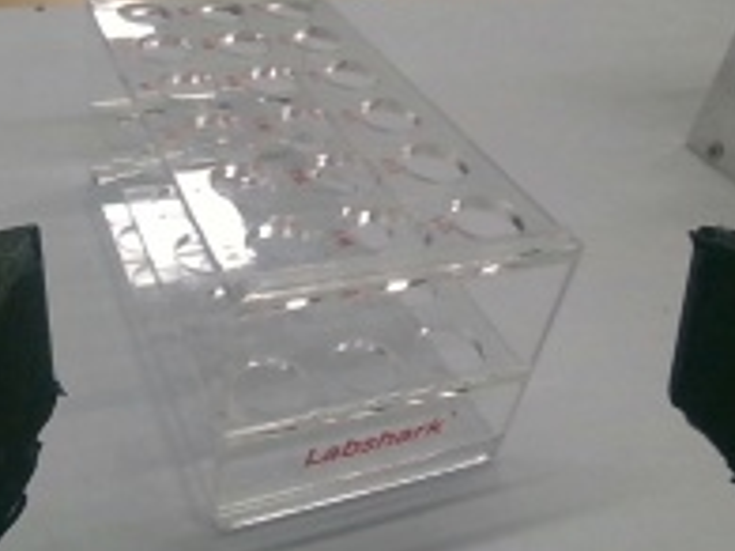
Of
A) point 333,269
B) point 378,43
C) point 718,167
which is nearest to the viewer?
point 333,269

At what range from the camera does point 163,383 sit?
0.224m

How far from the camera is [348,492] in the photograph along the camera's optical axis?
8.11 inches

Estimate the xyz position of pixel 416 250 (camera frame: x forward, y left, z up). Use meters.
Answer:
(0.172, -0.010, 0.005)

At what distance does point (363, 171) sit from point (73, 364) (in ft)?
0.326

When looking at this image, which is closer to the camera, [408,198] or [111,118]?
[408,198]

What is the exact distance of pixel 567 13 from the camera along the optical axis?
1.681 feet

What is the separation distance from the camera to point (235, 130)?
201 millimetres

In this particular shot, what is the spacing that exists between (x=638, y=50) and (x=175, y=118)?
356 millimetres

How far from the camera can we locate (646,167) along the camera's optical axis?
372 mm

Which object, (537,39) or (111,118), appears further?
(537,39)

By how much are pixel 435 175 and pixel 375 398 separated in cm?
5.4

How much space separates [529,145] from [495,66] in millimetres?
79

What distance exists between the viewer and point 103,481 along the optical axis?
0.196m

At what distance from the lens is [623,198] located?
1.139 ft

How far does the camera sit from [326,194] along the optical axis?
0.184m

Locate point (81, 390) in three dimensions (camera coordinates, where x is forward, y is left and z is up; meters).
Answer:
(0.216, 0.078, -0.031)

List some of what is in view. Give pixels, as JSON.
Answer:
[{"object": "clear plastic rack", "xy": [329, 239]}]
